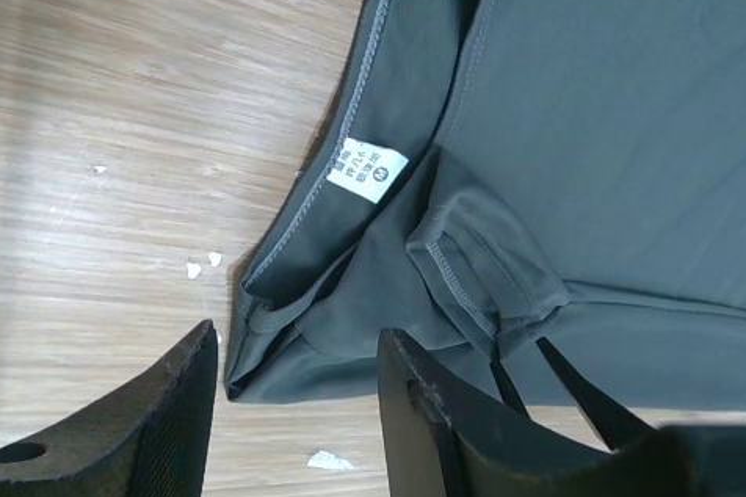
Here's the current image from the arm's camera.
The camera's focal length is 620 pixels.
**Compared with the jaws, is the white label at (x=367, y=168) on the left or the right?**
right

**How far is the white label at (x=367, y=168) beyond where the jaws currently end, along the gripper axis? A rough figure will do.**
5 in

